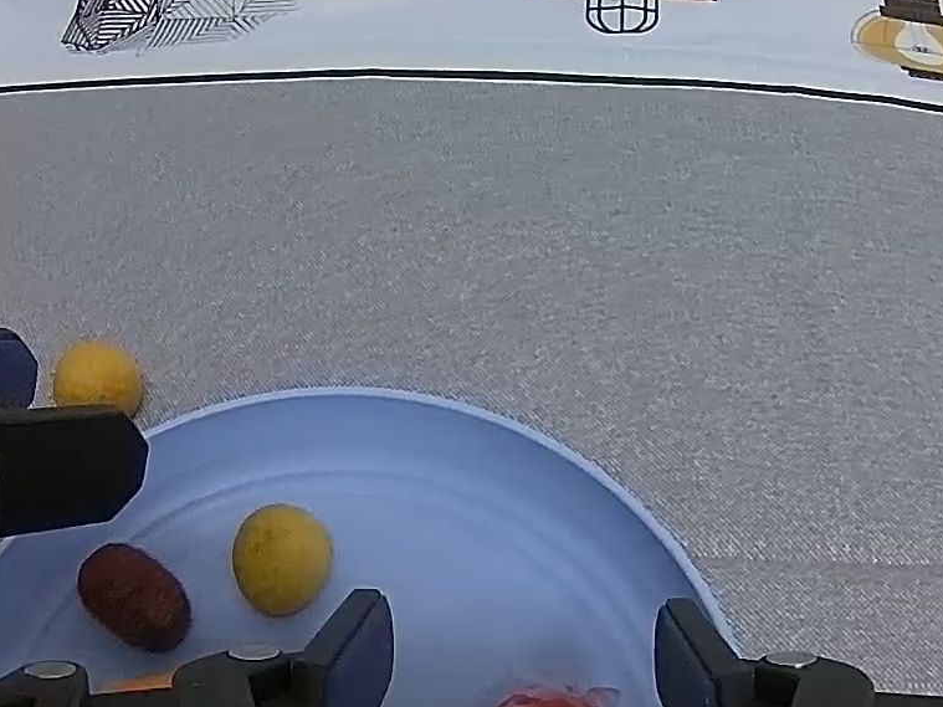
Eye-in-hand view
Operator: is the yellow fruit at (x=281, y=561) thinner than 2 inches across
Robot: Yes.
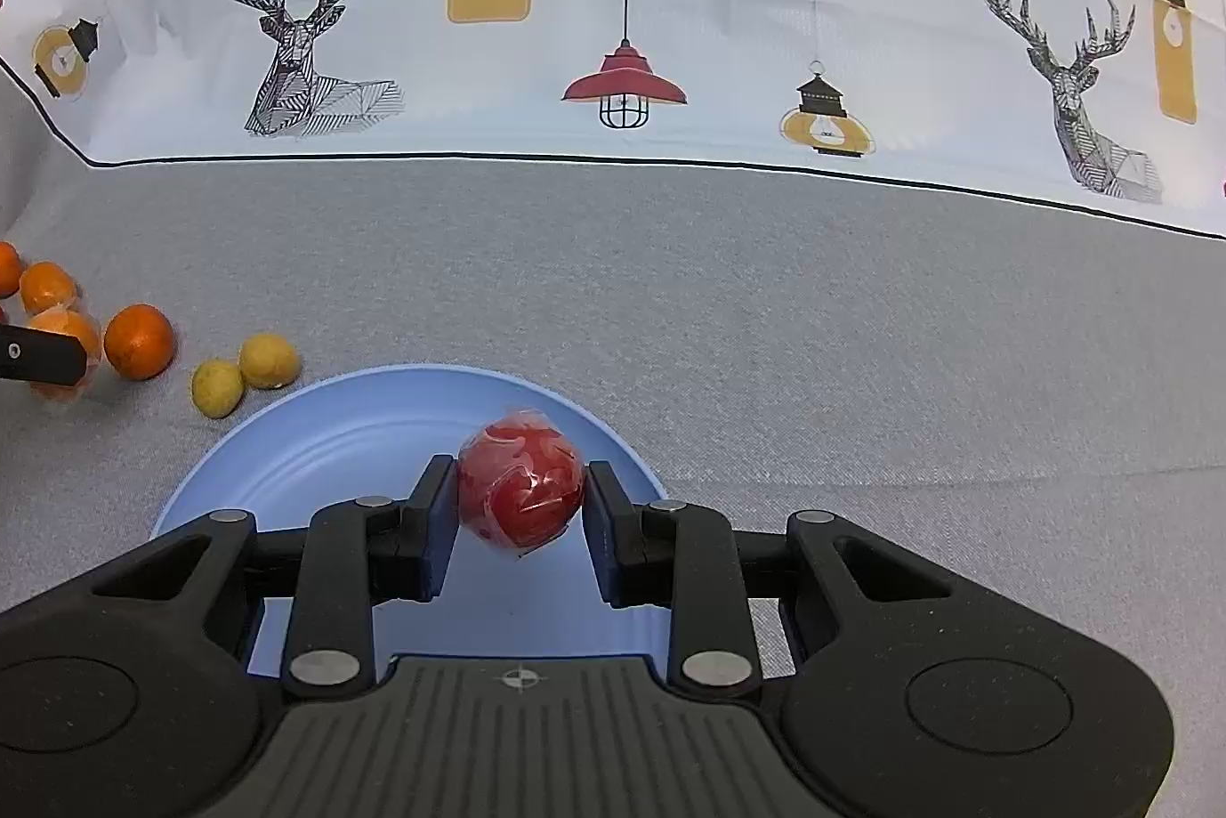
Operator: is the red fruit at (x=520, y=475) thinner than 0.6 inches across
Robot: No.
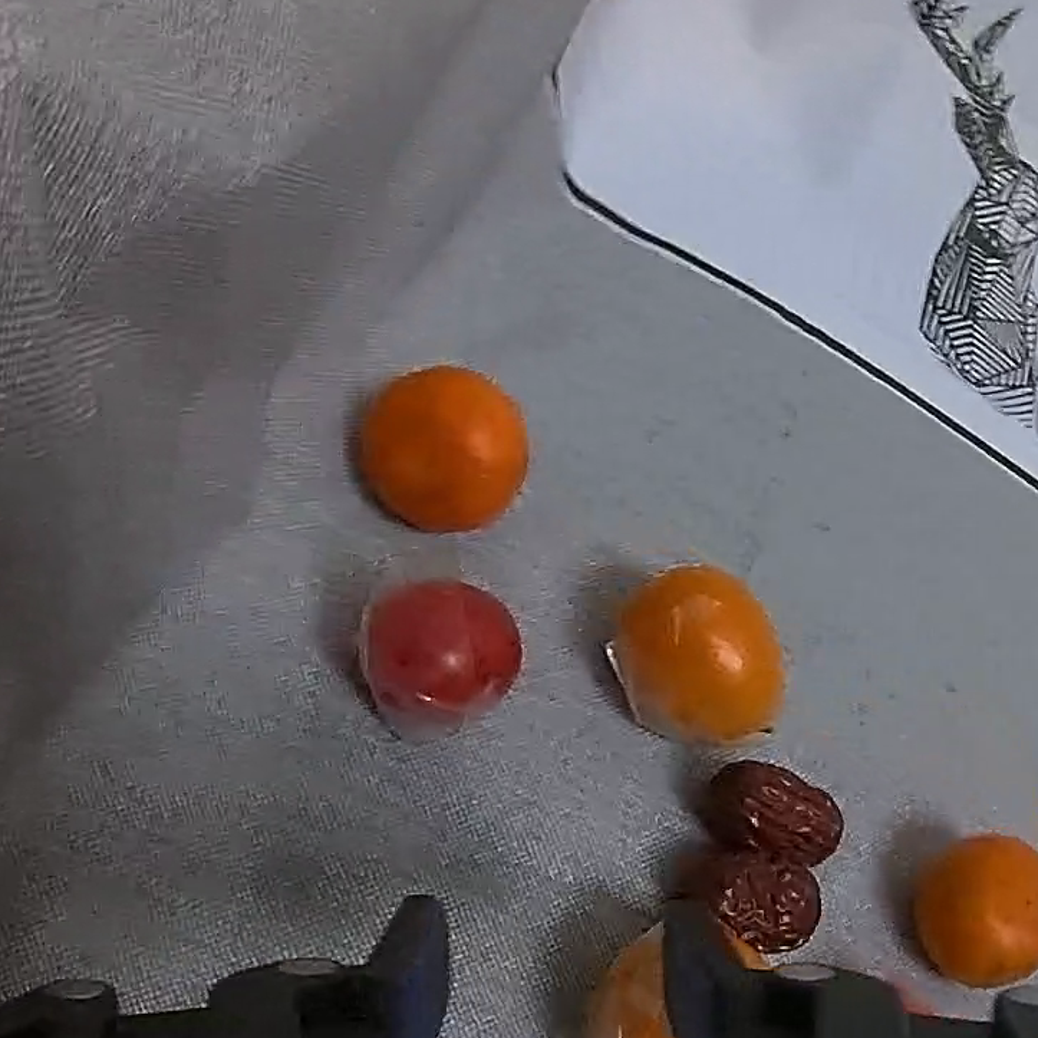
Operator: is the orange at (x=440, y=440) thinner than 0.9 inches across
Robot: No.
